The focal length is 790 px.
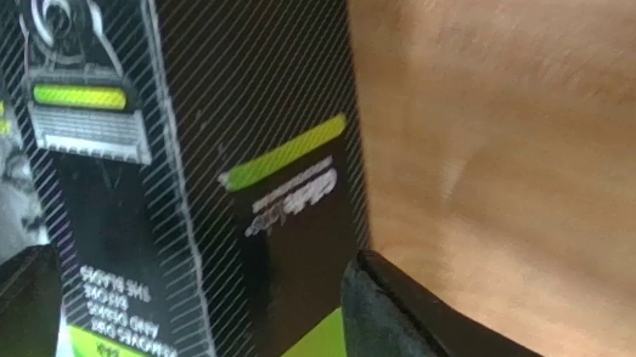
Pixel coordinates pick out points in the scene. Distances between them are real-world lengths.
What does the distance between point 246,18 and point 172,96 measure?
0.02 metres

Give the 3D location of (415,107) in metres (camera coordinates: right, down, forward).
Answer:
(0.019, -0.014, 0.162)

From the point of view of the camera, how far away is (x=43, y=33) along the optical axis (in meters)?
0.14

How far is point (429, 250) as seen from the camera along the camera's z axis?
0.562 feet

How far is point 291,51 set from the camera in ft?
0.48

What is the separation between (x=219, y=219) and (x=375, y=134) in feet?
0.15

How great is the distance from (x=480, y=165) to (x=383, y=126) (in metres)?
0.02

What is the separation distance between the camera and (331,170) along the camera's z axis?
162 mm

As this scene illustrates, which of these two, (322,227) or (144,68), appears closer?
(144,68)

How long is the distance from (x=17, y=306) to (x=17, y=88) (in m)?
0.06

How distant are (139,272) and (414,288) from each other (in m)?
0.06

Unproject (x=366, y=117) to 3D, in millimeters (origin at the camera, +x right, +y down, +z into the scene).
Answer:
(10, -13, 170)

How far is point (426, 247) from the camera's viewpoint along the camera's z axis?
6.77 inches

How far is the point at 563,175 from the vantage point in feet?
0.49

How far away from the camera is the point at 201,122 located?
0.428ft

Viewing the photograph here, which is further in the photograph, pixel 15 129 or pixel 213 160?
pixel 15 129

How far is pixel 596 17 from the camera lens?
0.14 m

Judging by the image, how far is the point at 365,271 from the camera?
129 mm

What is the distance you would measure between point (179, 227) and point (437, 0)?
65 mm

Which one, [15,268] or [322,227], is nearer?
[15,268]

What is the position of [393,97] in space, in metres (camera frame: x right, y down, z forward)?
(0.015, -0.017, 0.164)
